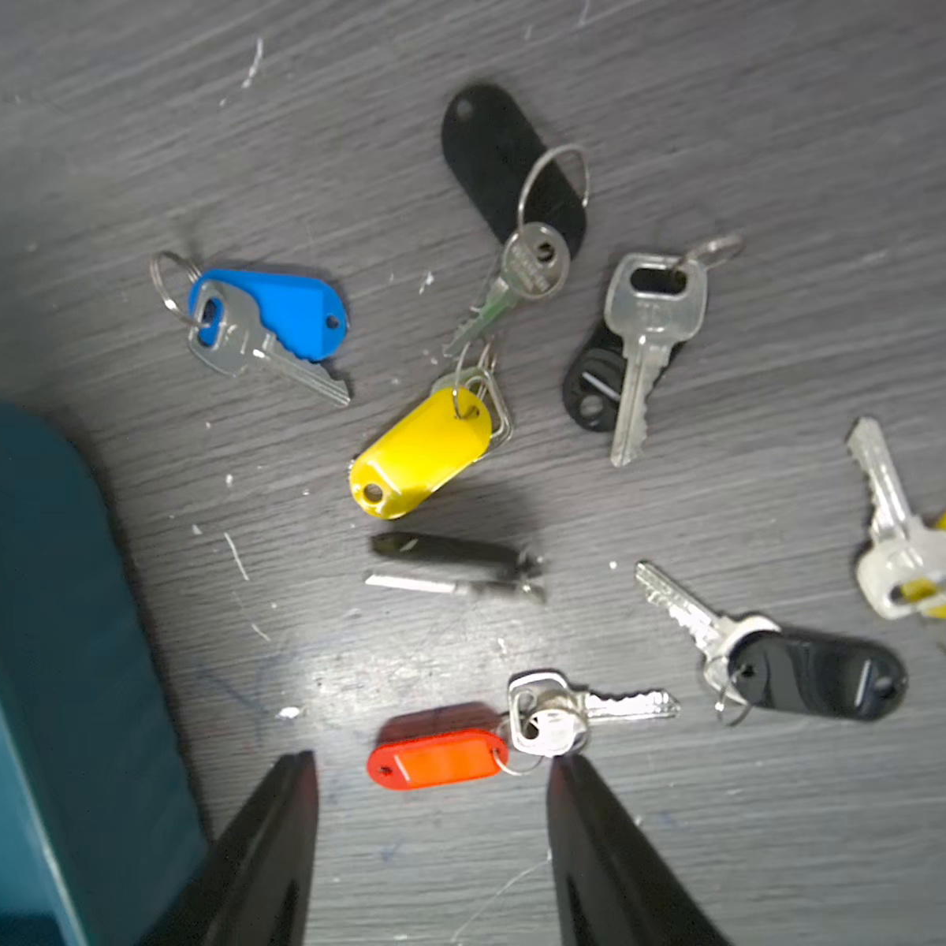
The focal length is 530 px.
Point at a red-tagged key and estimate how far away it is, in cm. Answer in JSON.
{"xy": [438, 757], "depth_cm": 17.7}
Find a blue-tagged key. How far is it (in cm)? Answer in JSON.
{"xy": [277, 312], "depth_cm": 15.9}
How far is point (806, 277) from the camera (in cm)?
13.9
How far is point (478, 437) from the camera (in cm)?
15.3
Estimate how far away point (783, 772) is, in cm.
16.8
